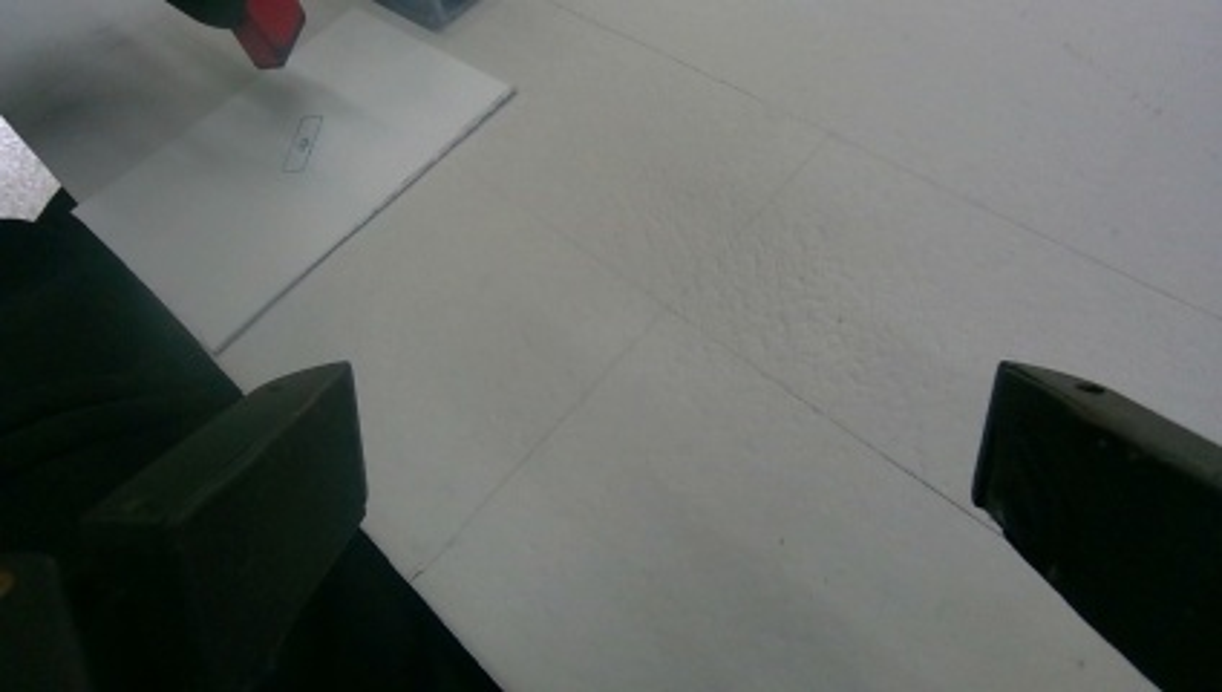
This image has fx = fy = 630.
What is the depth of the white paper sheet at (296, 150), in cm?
25.2
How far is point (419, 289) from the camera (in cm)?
21.1
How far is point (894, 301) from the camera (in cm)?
19.1
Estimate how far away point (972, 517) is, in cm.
15.9
